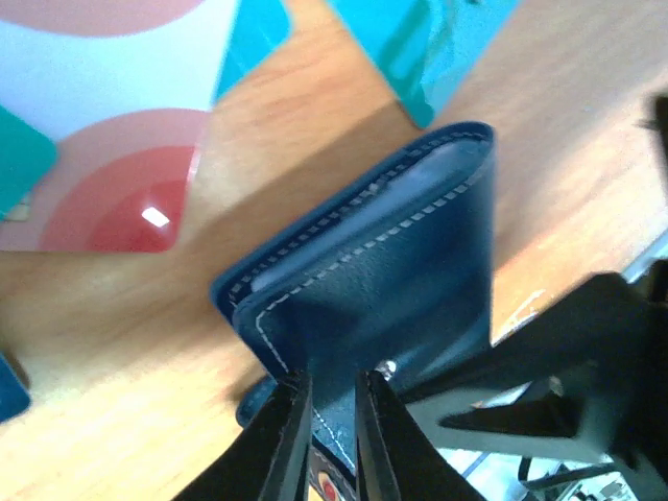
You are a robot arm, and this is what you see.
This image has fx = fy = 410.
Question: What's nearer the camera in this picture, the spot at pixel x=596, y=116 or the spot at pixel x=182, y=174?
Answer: spot at pixel x=182, y=174

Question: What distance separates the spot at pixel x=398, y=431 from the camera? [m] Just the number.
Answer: 0.064

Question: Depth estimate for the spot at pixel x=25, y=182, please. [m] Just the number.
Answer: 0.057

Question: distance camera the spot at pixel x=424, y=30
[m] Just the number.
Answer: 0.087

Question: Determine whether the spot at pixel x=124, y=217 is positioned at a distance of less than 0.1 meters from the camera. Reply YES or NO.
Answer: YES.

